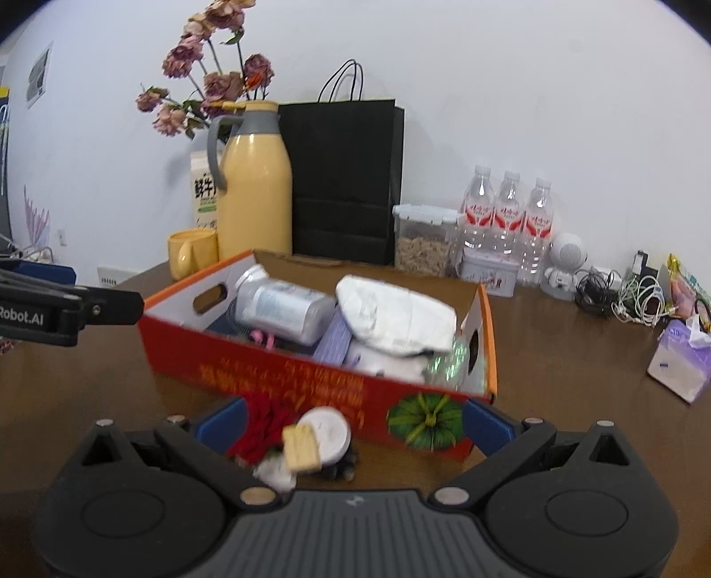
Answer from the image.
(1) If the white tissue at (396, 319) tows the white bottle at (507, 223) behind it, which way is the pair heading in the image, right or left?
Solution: left
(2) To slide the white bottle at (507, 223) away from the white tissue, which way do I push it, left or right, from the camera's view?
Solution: right
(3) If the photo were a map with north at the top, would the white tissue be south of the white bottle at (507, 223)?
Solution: yes
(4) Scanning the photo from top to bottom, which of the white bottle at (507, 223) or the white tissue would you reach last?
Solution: the white tissue
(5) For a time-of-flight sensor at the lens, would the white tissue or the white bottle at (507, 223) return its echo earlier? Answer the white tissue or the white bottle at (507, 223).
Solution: the white tissue
